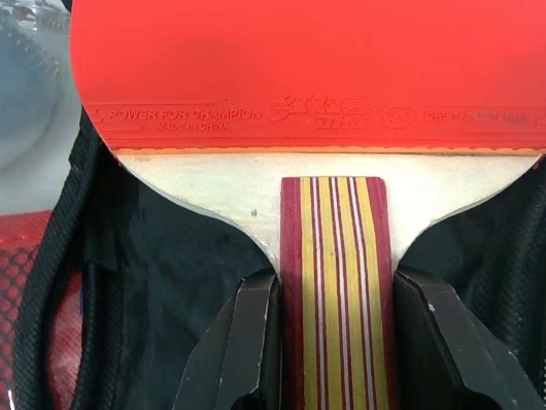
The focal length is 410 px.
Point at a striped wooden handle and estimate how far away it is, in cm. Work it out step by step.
Position in the image: (338, 245)
Endpoints: (285, 330), (391, 329)
Apparent span = √((391 - 285)² + (330 - 329)²) = 106 px
Physical span ≈ 2.2 cm
Distance = focal length × physical span / apparent span = 410 × 2.2 / 106 = 8.5 cm
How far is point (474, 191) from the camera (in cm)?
10.2
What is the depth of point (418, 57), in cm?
10.8
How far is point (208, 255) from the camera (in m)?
0.127
